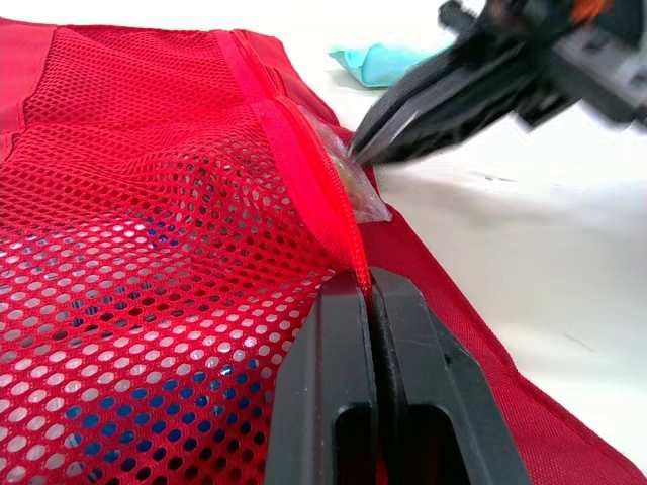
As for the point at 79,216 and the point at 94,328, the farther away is the point at 79,216.
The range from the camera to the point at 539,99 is 0.146 m.
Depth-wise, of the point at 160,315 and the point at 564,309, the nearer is the point at 160,315.
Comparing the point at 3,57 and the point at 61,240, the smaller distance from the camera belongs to the point at 61,240.
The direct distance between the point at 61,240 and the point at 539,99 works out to 0.168 m.
